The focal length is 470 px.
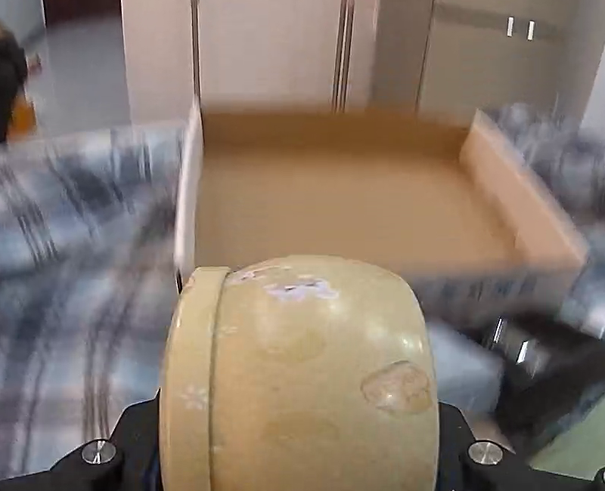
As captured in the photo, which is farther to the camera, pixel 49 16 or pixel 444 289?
pixel 49 16

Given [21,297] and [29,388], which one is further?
[21,297]

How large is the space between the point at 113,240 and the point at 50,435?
137 mm

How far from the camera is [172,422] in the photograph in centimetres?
6.9

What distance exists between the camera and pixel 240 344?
7.4cm

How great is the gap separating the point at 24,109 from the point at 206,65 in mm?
988

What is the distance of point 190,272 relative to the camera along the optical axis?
218mm

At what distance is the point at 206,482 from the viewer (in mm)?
66

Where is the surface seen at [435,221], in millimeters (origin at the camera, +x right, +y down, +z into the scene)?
(97, -17, 328)

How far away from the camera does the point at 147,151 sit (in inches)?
14.26

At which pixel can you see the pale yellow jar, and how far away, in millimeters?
[296,414], 68 millimeters

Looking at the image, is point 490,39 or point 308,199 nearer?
point 308,199

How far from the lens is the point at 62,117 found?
2036 mm

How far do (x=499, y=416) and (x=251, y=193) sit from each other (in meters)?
0.223

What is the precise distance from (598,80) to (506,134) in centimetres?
139.4

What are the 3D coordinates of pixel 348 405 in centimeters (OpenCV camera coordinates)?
(0.7, 2.5, 6.9)

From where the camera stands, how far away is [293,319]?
0.249ft

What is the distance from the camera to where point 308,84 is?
5.610 feet
